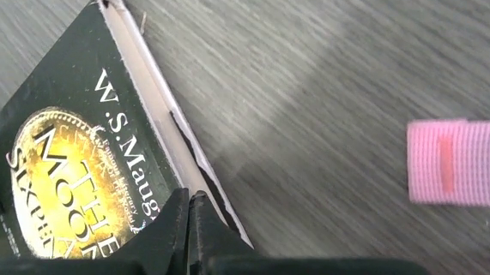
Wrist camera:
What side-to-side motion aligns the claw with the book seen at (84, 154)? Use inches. Left by 2 in.
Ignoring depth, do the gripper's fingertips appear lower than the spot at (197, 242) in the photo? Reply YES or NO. NO.
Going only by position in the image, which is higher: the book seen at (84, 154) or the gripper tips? The book seen at (84, 154).
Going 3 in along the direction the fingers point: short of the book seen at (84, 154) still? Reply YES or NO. NO.
